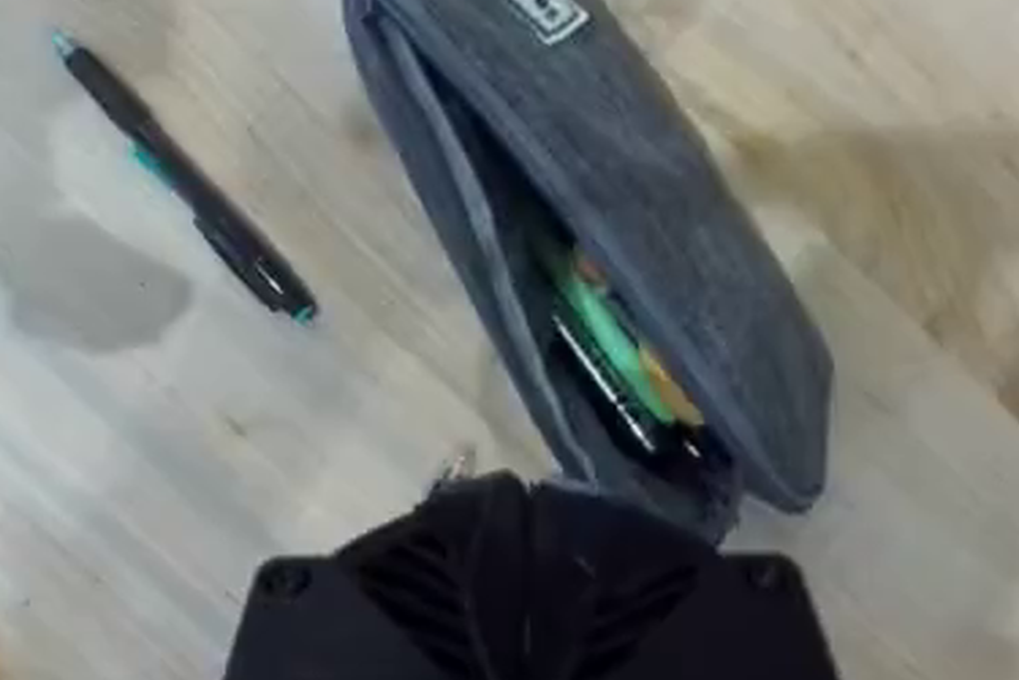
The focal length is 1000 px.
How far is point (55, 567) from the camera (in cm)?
44.1
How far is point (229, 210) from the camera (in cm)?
38.0
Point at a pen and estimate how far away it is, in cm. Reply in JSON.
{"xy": [232, 238], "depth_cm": 37.8}
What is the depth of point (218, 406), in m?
0.406
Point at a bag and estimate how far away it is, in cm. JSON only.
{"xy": [547, 142], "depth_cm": 25.9}
